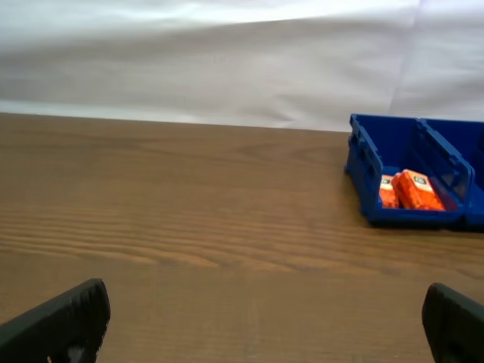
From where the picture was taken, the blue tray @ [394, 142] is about 47 cm away.
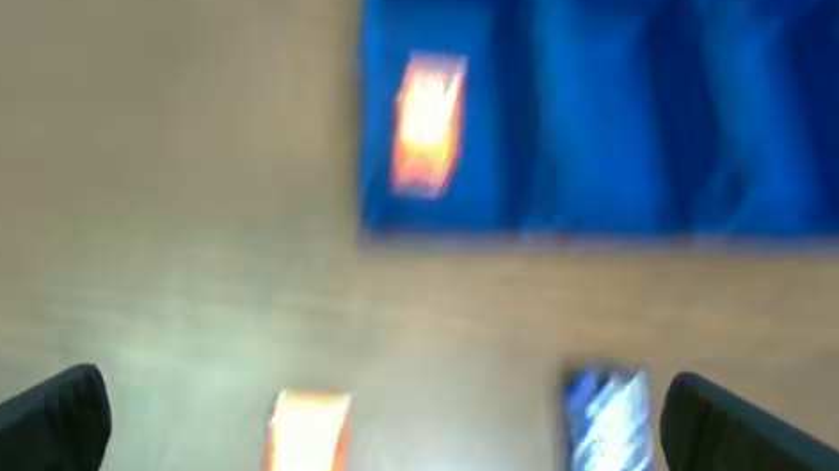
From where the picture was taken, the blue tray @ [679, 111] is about 34 cm away.
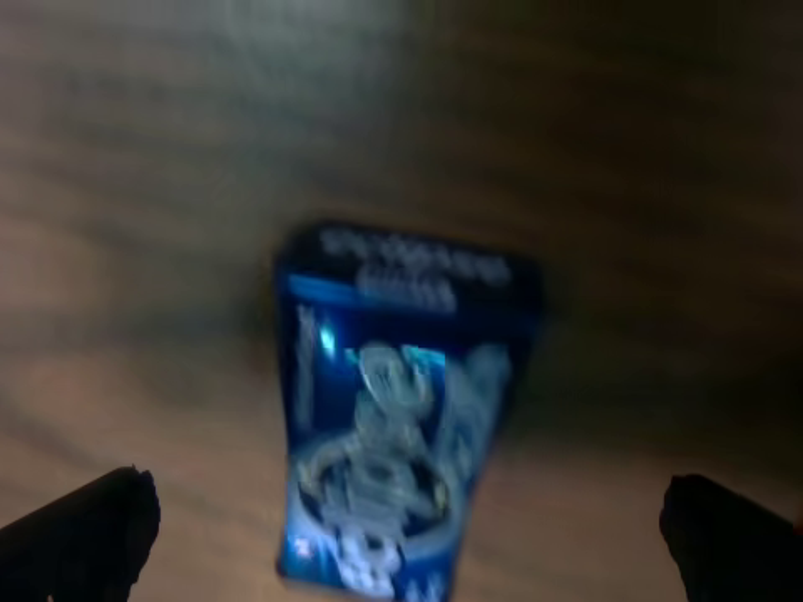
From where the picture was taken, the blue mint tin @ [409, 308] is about 8 cm away.
